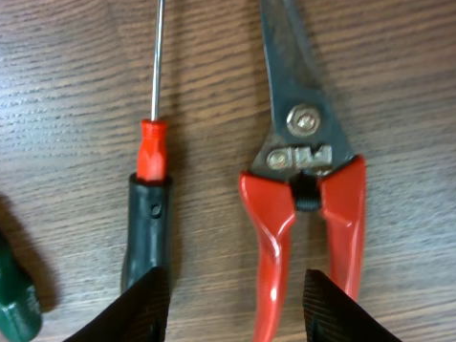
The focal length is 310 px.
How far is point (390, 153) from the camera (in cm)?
13.3
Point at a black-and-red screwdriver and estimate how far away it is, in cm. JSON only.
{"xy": [147, 254], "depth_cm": 12.9}
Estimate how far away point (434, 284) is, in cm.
15.6
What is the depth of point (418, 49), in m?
0.120
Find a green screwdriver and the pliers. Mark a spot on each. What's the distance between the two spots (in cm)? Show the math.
Green screwdriver: at (10, 300), depth ≈ 14.1 cm
Pliers: at (305, 176), depth ≈ 12.5 cm
Difference in the image plane ≈ 14.3 cm
Depth difference = 14.1 - 12.5 = 1.6 cm
Distance = √(difference in the image plane² + depth difference²) = √(14.3² + 1.6²) = 14.4 cm
